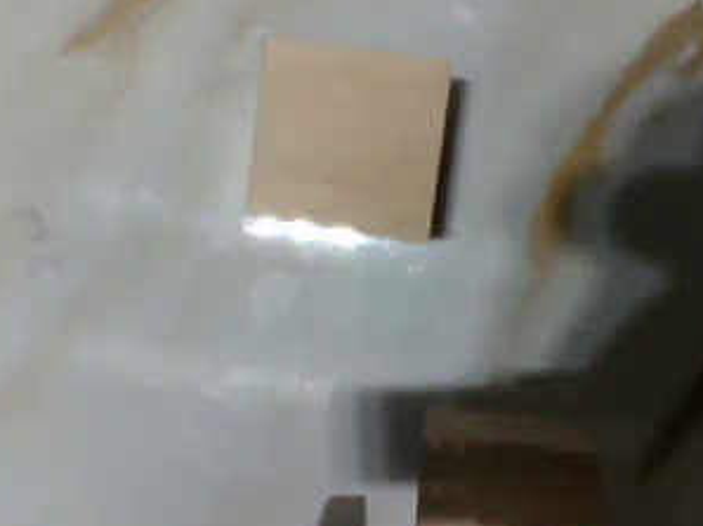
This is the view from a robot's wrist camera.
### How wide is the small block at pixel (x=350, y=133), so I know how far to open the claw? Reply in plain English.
A grasp on the small block at pixel (x=350, y=133) requires a jaw opening of about 4.9 centimetres.

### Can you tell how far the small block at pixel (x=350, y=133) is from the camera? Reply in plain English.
The scene depth at the small block at pixel (x=350, y=133) is 28.2 centimetres.

